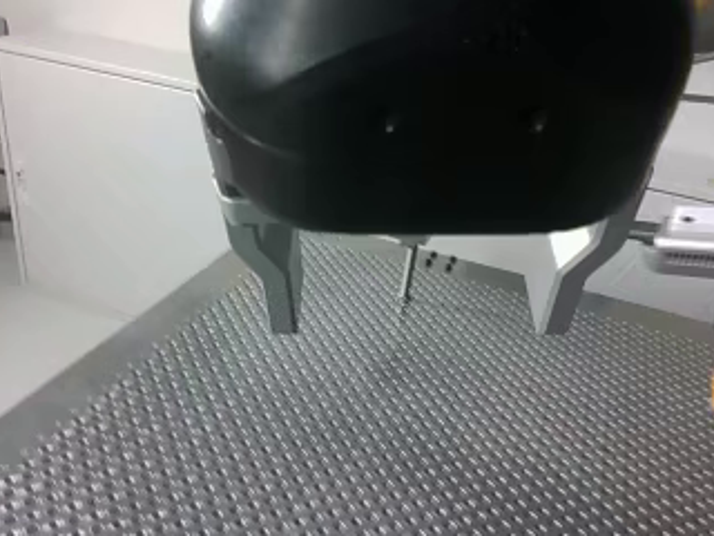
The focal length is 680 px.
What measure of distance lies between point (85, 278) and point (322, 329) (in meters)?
1.510

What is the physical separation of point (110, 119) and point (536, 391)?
4.762 feet

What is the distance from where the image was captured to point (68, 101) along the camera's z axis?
71.36 inches

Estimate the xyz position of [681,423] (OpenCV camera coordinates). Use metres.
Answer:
(0.337, 0.161, 0.697)

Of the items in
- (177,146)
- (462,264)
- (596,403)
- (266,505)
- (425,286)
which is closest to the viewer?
(266,505)

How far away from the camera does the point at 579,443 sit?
65.2 cm

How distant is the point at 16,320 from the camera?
81.02 inches

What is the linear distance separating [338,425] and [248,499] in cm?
12.1

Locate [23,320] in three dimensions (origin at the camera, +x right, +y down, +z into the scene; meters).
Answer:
(-1.004, 0.159, 2.061)

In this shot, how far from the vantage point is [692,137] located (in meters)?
1.315

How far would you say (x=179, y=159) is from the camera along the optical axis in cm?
175.8

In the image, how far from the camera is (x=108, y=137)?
181.4cm

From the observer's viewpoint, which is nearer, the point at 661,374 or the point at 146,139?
the point at 661,374

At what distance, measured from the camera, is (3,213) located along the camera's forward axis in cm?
238.2

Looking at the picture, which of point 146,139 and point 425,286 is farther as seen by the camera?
point 146,139

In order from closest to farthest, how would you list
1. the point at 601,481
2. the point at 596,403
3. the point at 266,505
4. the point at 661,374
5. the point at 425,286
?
1. the point at 266,505
2. the point at 601,481
3. the point at 596,403
4. the point at 661,374
5. the point at 425,286

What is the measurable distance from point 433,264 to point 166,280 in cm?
118.9

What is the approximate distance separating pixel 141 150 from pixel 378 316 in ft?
3.920

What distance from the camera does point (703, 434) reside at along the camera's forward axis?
68.6cm

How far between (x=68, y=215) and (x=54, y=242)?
12.1cm

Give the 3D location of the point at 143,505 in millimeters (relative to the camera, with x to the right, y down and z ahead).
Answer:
(-164, 183, 521)

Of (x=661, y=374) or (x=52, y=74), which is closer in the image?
(x=661, y=374)

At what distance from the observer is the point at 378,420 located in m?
0.643
